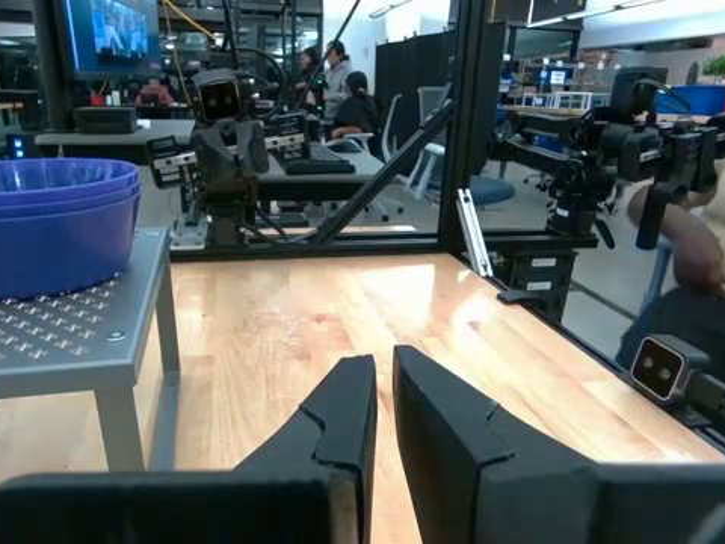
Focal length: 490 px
Q: Quick one: depth of the spot at (182, 254) in cm?
A: 72.8 cm
Q: Quick one: depth of the spot at (414, 59) in cm?
A: 373.8 cm
Q: Quick one: depth of the spot at (252, 269) in cm?
A: 71.9 cm
Q: Quick one: depth of the spot at (169, 352) in cm?
A: 43.4 cm
Q: Quick one: depth of the spot at (195, 159) in cm?
A: 53.5 cm
Q: Quick one: depth of the spot at (333, 215) in cm?
A: 80.0 cm
Q: What is the true 3D distance from the spot at (70, 470) to the spot at (195, 159) in cm?
A: 33.8 cm
Q: So how far away from us is the spot at (70, 470) in this picture in cm?
A: 32.5 cm
